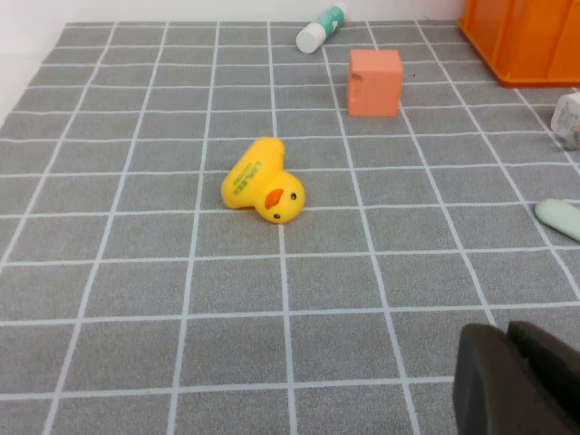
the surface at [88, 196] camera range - 13.4 in
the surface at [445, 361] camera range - 9.8 in
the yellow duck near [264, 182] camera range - 11.8 in
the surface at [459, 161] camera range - 14.7 in
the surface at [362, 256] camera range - 11.8 in
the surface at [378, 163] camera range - 14.6 in
